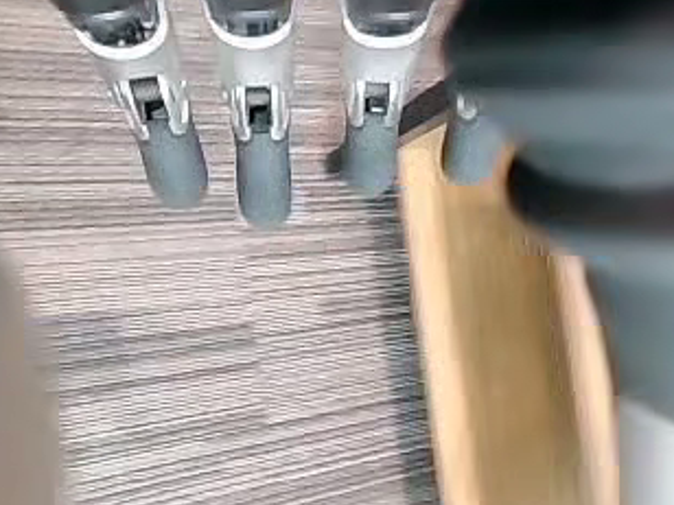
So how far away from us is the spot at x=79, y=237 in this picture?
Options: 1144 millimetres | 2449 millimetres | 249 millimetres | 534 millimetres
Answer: 534 millimetres
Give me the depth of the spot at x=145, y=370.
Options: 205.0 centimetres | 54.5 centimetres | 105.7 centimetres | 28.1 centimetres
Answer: 54.5 centimetres
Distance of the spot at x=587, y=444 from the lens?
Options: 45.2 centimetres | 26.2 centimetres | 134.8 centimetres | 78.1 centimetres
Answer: 45.2 centimetres
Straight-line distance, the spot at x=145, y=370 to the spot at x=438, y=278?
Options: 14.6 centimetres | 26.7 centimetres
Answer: 26.7 centimetres
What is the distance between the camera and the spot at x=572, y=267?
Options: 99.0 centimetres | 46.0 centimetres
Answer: 46.0 centimetres
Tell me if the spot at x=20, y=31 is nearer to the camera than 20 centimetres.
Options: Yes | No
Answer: No
